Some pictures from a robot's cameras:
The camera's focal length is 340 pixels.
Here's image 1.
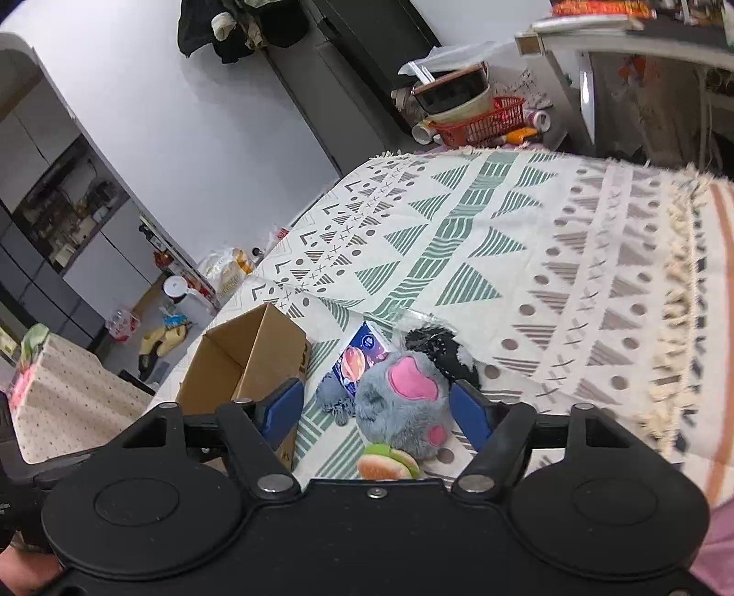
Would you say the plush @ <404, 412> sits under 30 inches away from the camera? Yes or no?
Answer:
Yes
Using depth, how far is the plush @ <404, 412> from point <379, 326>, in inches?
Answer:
6.7 inches
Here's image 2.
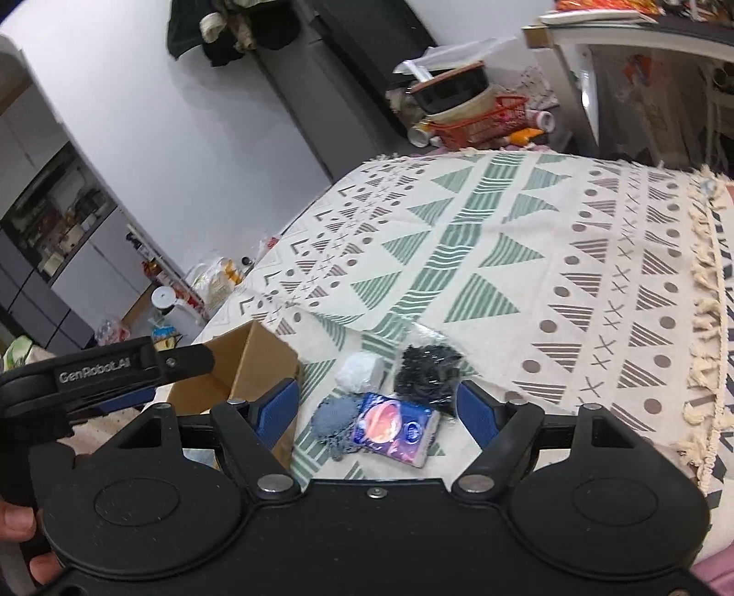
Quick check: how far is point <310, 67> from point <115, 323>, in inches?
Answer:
86.0 inches
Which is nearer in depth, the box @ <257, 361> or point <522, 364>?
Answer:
Point <522, 364>
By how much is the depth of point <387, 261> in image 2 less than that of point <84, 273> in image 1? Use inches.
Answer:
54.3 inches
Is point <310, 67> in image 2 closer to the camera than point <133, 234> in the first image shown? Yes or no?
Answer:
Yes
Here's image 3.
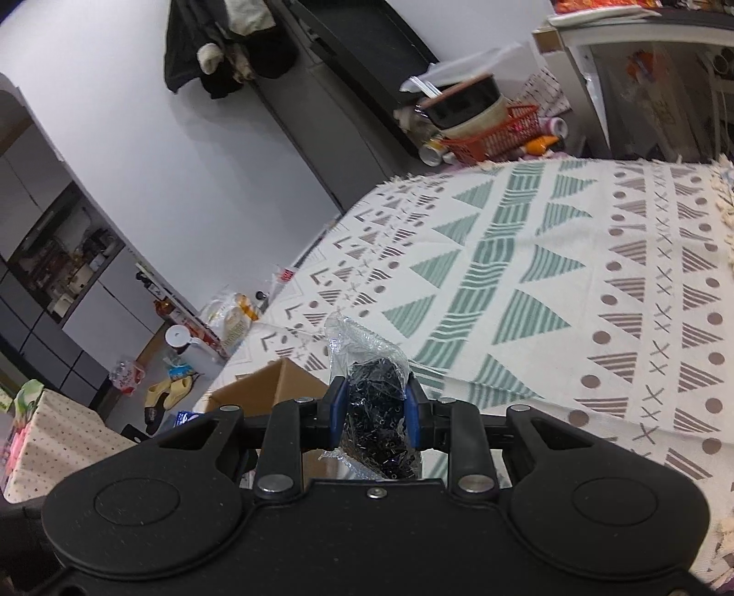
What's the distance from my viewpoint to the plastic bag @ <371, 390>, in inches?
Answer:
5.0 inches
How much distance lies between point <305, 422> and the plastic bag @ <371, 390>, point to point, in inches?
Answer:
1.5 inches
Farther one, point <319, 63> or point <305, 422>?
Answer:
Point <319, 63>
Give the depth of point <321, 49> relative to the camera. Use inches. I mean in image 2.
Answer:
27.6 inches
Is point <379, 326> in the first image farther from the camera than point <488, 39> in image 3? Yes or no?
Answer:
No
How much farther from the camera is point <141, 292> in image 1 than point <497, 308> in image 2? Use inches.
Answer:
76.3 inches
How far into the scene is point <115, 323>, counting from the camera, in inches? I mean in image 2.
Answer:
78.8 inches
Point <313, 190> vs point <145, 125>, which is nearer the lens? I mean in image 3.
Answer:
Point <145, 125>
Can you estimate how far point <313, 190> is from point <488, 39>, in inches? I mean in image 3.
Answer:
48.0 inches
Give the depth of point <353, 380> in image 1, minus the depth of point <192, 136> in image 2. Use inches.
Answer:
-34.8 inches
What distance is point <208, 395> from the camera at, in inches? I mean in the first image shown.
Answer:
17.9 inches
